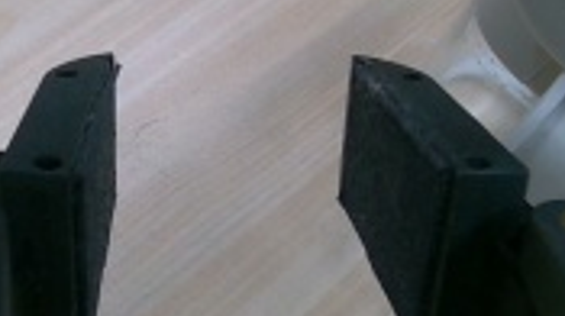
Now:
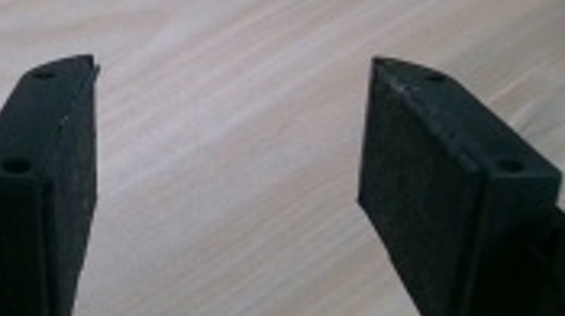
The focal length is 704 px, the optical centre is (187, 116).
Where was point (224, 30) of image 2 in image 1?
[78, 27]
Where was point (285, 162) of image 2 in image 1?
[145, 166]
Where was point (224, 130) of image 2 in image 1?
hidden
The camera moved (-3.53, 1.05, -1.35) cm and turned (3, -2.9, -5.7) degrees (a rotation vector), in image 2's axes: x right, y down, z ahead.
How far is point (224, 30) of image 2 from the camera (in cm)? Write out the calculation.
Same point in image 1: (78, 27)
Lens distortion: small
Without the rotation = (78, 27) rotated by (-3, 2.9, 5.7) degrees = (122, 56)
Parallax in x = 122 − 224 = -102 px
Pixels from centre = 122 − 187 = -65 px
Depth = (focal length × move right − pixels from centre × move ahead) ÷ parallax = (704 × (-3.53) − (-65) × (-1.35)) ÷ (-102) = (-2485.12 − 87.75) ÷ (-102) = -2572.87 ÷ (-102) = 25.2 cm
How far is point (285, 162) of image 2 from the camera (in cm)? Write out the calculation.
Same point in image 1: (145, 166)
Lens distortion: small
Without the rotation = (145, 166) rotated by (-3, 2.9, 5.7) degrees = (174, 200)
Parallax in x = 174 − 285 = -111 px
Pixels from centre = 174 − 187 = -13 px
Depth = (focal length × move right − pixels from centre × move ahead) ÷ parallax = (704 × (-3.53) − (-13) × (-1.35)) ÷ (-111) = (-2485.12 − 17.55) ÷ (-111) = -2502.67 ÷ (-111) = 22.5 cm
